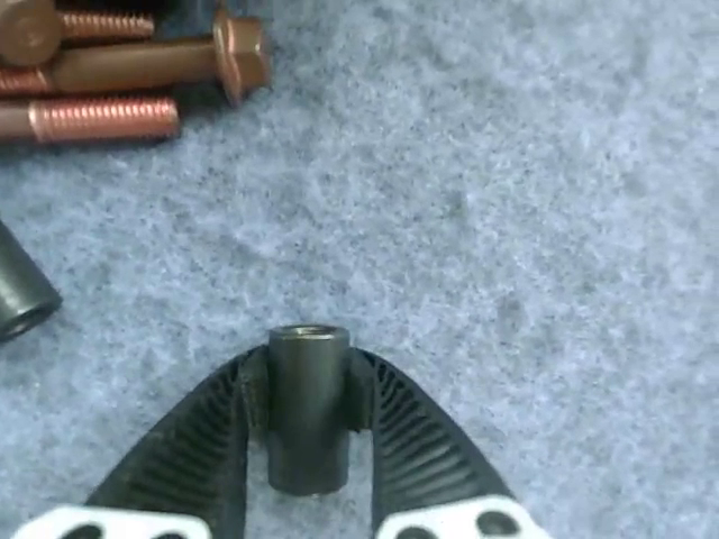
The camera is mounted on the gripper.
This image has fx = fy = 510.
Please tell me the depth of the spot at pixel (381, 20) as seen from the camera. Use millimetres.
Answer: Roughly 123 mm.
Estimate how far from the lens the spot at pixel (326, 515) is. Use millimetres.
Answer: Roughly 126 mm.
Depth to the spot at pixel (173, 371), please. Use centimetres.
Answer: Roughly 12.1 cm.
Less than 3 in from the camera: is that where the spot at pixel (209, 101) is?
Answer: Nope.
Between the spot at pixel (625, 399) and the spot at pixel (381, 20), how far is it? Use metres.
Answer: Roughly 0.111 m.
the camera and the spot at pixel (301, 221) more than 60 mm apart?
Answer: Yep.
